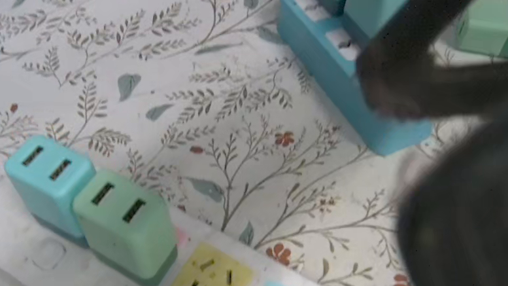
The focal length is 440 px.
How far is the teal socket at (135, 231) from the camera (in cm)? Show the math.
Actual size ≈ 5.5 cm
Edges: (76, 194), (176, 256)
Apparent size = √((176 − 76)² + (256 − 194)²) = 118 px
Depth = focal length × actual size / apparent size = 440 × 5.5 / 118 = 20.5 cm
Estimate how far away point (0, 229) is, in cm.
24.7
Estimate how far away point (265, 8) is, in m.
0.406
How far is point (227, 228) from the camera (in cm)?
27.9
